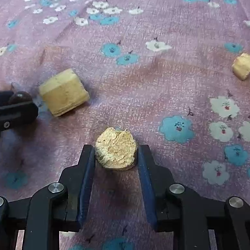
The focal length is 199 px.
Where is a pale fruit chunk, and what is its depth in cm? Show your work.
Location: (115, 148)
Endpoints: (94, 146), (136, 151)
Span in the image = √((136 − 94)² + (151 − 146)²) = 42 px
True span ≈ 2.6 cm
Depth = focal length × true span ÷ span in the image = 199 × 2.6 ÷ 42 = 12.3 cm
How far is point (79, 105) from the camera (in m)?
0.168
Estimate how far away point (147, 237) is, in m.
0.101
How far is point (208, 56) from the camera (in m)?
0.188
